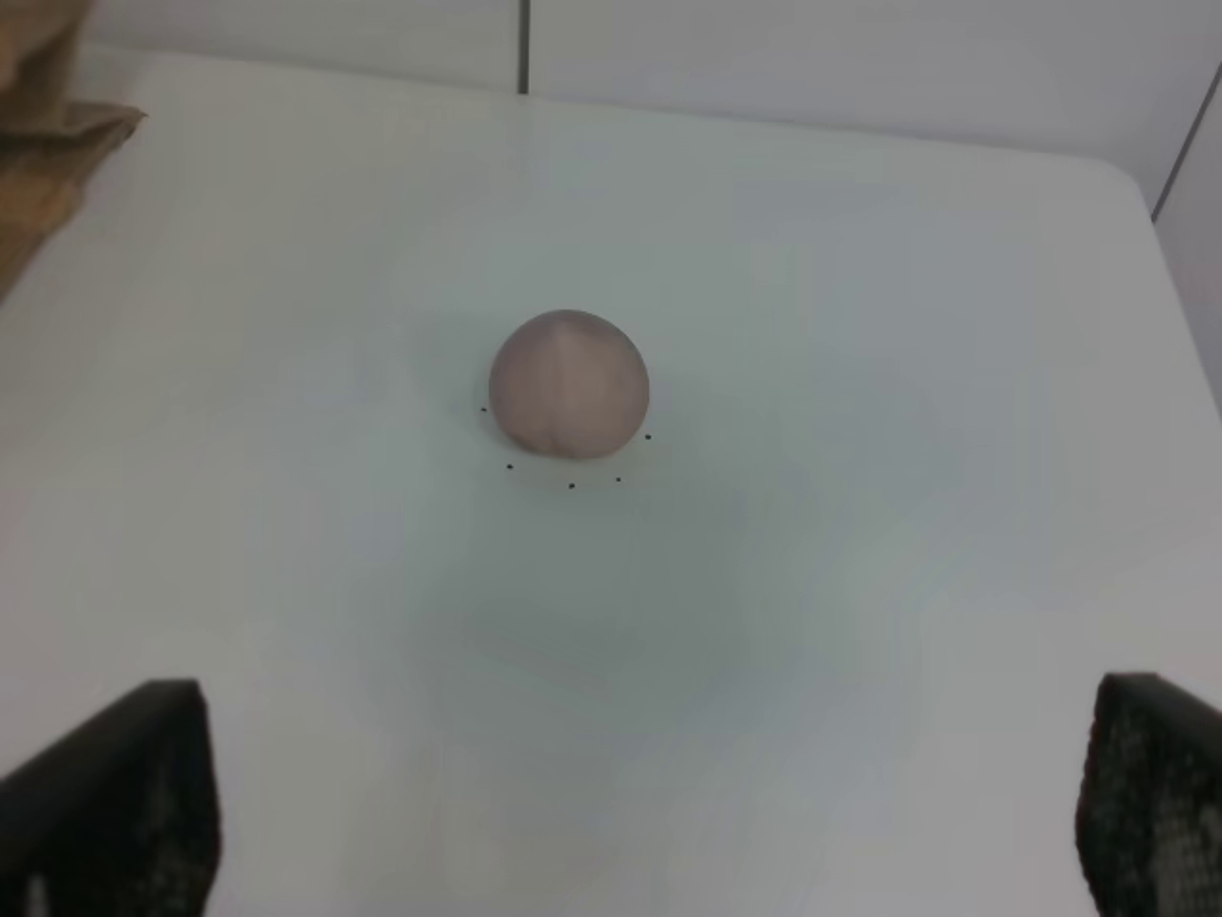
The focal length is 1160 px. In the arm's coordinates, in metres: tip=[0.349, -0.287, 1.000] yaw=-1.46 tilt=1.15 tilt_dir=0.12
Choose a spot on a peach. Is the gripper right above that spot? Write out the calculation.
Peach: at (568, 386)
Where the gripper would land: below the image
Offset right in the image ≈ -0.014 m
Offset up in the image ≈ 0.276 m
Image right, in the arm's axes = (cos(yaw), sin(yaw)) = (cos(-1.46), sin(-1.46)) = (0.111, -0.994)
Image up, in the arm's axes = (-sin(yaw), cos(yaw)) = (0.994, 0.111)
Move = offset right × image right + offset up × image up = -0.014 × (0.111, -0.994) + 0.276 × (0.994, 0.111) = (0.273, 0.045) m
Target = tip + move = (0.349, -0.287) + (0.273, 0.045) = (0.622, -0.242) m
Length of the move = √(0.273² + 0.045²) = 0.277 m
Lined up (within 0.02 m)? 0.277 ≥ 0.02, so no
